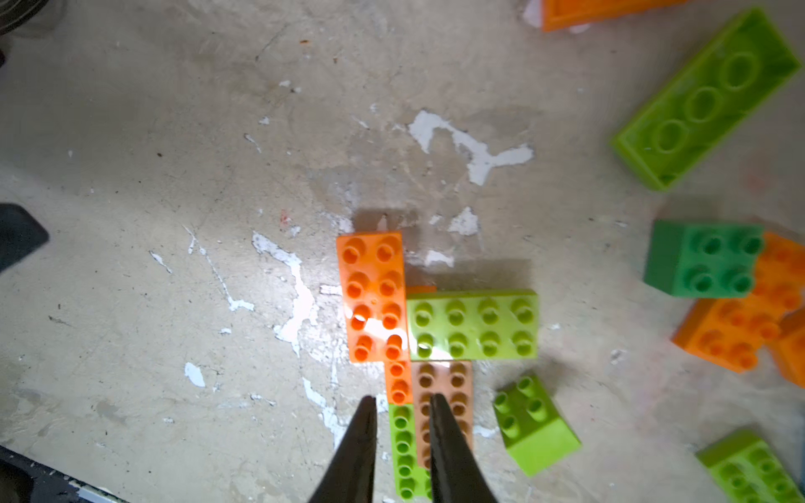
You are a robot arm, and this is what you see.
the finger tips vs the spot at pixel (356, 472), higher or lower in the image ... Higher.
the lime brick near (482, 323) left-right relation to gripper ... Right.
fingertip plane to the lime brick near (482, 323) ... 4.8 centimeters.
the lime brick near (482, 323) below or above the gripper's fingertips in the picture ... Above.
